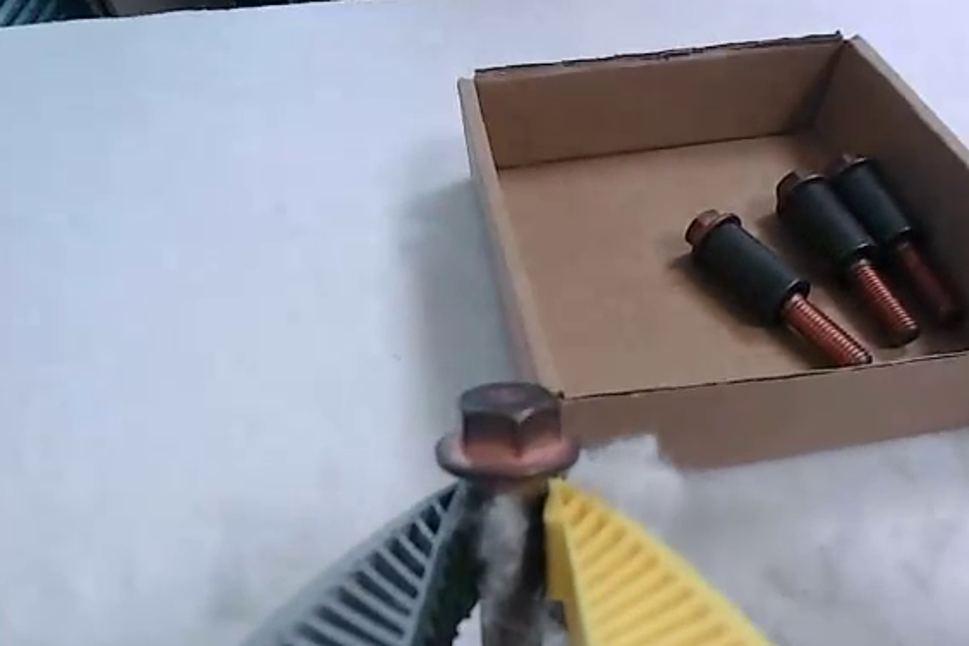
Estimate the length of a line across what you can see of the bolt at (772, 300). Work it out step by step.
Actual span ≈ 1.9 cm
Edges: (756, 318), (796, 275)
Span in the image = √((796 − 756)² + (318 − 275)²) = 59 px
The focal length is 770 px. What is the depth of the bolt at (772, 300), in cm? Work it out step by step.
Depth = focal length × actual span / span in the image = 770 × 1.9 / 59 = 24.8 cm
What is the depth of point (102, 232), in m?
0.31
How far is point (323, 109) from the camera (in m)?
0.37
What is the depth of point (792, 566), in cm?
20.9
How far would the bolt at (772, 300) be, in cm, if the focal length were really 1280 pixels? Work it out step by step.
Depth = focal length × actual span / span in the image = 1280 × 1.9 / 59 = 41.2 cm
